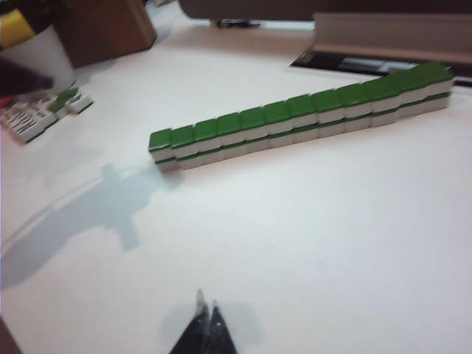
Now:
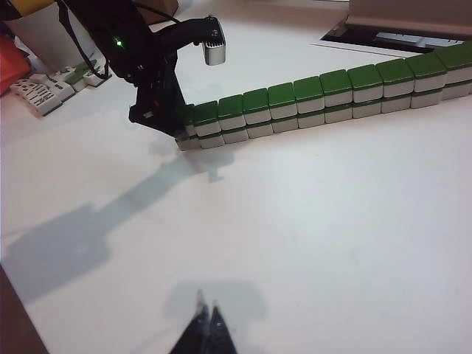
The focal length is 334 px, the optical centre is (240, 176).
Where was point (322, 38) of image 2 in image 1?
[292, 64]
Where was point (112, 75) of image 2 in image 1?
[93, 102]
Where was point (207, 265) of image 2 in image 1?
[185, 280]
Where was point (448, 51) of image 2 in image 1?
[400, 75]
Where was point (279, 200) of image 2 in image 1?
[252, 216]
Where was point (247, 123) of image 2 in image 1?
[222, 144]
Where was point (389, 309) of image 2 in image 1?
[352, 311]
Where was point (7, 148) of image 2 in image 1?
out of view
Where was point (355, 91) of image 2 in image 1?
[319, 113]
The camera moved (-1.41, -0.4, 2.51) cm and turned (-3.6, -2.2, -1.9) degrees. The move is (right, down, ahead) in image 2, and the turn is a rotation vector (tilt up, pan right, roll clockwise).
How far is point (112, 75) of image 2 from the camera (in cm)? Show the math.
Same point in image 1: (93, 102)
Lens distortion: small
Without the rotation = (93, 102) rotated by (3.6, 2.2, 1.9) degrees = (109, 76)
Parallax in x = 109 - 112 = -3 px, too small to triangulate
Depth by eye: about 70.2 cm
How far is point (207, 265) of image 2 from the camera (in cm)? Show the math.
Same point in image 1: (185, 280)
Lens distortion: small
Without the rotation = (185, 280) rotated by (3.6, 2.2, 1.9) degrees = (196, 255)
Parallax in x = 196 - 207 = -11 px
Pixels from centre = 196 - 240 = -44 px
Depth = (focal length * move right - pixels from centre * move ahead) / parallax = (334 * (-1.41) - (-44) * 2.51) / (-11) = (-470.94 - (-110.44)) / (-11) = -360.5 / (-11) = 32.8 cm
